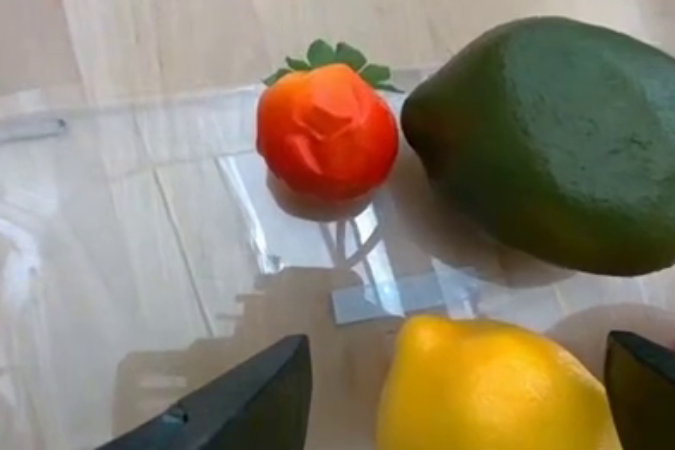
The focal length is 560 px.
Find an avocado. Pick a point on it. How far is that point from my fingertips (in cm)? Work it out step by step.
Where the fingertips would meet: at (450, 370), depth ≈ 10.9 cm
Avocado: at (569, 127), depth ≈ 11.2 cm
Ahead = object depth - fingertip depth = 11.2 - 10.9 = 0.3 cm
Right of the fingertips ≈ 2.4 cm
Down from the fingertips ≈ -4.8 cm
Distance = √(ahead² + right² + down²) = √(0.3² + 2.4² + (-4.8)²) = 5.4 cm
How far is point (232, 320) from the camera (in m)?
0.143
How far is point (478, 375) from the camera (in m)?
0.104
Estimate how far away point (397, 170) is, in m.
0.154
